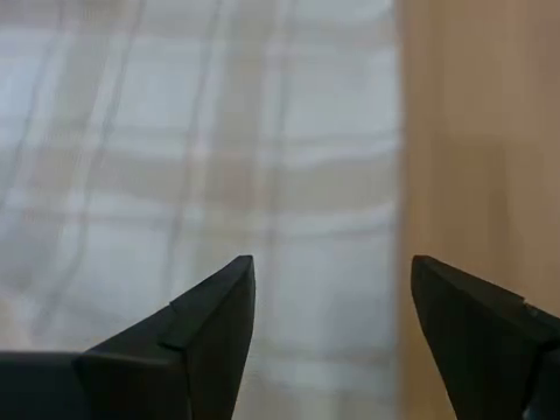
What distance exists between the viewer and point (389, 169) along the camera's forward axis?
0.148 metres

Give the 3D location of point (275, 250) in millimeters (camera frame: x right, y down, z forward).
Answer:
(-1, 15, 139)

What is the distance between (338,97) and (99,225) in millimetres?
108

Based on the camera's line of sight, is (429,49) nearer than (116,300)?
No

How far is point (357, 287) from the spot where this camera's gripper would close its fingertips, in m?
0.028

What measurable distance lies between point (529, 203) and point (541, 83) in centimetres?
5.8

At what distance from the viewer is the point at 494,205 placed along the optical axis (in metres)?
0.141

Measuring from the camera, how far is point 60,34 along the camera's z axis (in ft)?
0.594

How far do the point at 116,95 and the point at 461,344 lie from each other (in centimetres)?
16.1

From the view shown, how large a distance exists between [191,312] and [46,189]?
0.377 feet

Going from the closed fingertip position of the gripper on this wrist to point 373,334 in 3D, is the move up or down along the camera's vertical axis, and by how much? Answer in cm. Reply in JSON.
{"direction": "down", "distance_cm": 2.3}

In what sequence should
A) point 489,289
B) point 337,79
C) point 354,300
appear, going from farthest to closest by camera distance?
point 337,79 > point 354,300 > point 489,289

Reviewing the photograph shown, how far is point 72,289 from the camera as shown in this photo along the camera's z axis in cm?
14.0

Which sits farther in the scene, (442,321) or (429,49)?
(429,49)

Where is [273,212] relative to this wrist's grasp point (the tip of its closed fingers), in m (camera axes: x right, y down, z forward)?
(-0.018, -0.019, 0.036)

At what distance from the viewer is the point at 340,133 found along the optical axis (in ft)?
0.503

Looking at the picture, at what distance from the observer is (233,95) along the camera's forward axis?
163mm

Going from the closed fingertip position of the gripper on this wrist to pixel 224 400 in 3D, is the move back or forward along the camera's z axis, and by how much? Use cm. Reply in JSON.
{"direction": "back", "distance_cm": 3.1}

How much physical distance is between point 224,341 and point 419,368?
0.264ft

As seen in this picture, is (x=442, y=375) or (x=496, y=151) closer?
(x=442, y=375)

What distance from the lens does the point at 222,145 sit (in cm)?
15.5

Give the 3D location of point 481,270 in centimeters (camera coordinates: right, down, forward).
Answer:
(7.4, 2.2, 13.4)

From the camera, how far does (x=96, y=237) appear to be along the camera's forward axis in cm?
14.6

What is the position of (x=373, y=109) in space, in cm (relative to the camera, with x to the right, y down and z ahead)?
(3.9, -4.2, 15.6)

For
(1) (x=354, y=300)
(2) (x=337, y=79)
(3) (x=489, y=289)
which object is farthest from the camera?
(2) (x=337, y=79)

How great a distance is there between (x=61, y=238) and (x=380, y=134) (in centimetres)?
13.1

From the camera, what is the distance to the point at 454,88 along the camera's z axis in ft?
0.524
